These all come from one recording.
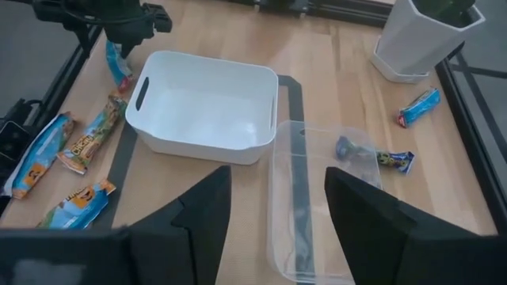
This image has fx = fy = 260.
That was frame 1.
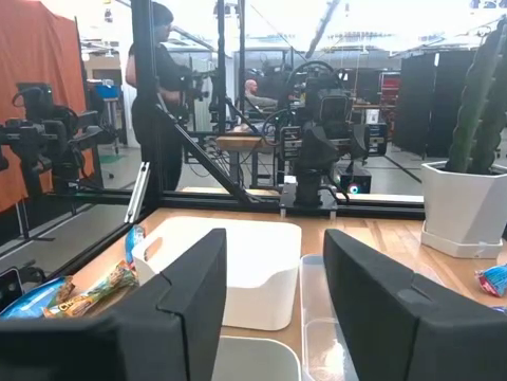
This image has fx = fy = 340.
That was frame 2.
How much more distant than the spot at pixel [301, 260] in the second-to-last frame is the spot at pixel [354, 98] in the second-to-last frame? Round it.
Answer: 6 inches behind.
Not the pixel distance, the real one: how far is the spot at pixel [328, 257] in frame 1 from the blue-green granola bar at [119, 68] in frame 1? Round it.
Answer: I'd say 17 inches.
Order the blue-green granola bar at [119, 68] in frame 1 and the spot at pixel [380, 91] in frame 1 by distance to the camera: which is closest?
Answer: Should be the blue-green granola bar at [119, 68] in frame 1.
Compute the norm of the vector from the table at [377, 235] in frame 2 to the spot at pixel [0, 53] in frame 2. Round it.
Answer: Around 105 inches, point to point.
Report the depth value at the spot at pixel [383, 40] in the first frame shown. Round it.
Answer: I'd estimate 21 inches.
